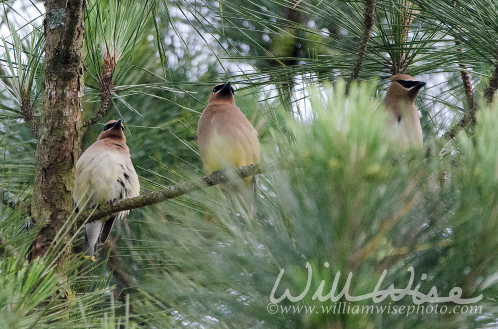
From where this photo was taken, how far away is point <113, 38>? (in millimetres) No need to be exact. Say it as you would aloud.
Seven hundred seventy-six millimetres
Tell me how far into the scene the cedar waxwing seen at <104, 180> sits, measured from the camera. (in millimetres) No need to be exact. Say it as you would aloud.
Nine hundred forty-two millimetres
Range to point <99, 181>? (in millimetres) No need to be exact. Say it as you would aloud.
Nine hundred forty millimetres
